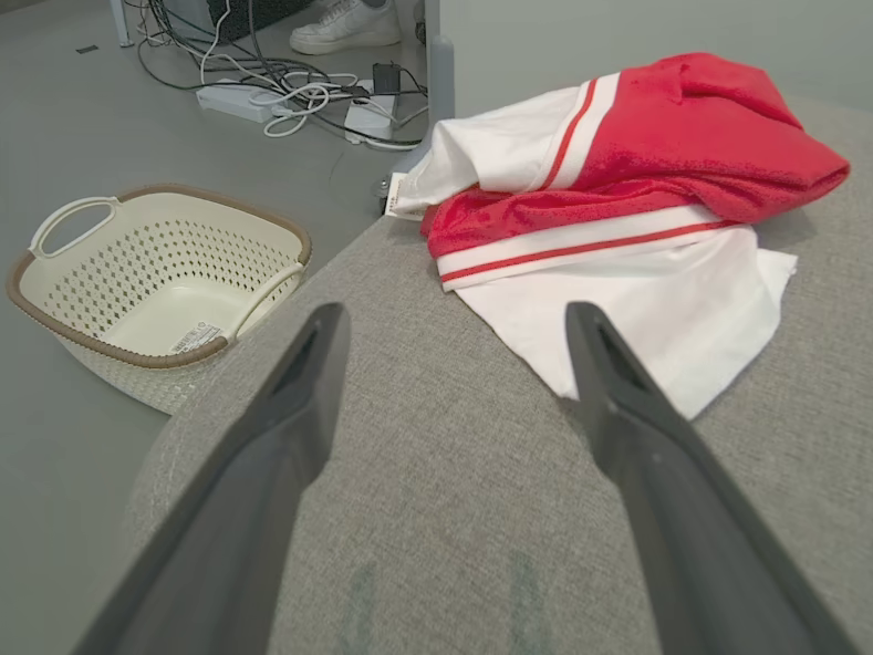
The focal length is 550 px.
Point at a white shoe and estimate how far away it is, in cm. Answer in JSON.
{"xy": [359, 26], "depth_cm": 139.8}
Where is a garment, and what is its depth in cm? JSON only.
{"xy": [589, 191], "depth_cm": 23.6}
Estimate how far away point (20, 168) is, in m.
1.017
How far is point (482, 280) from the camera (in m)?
0.242
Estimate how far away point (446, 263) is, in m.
0.242
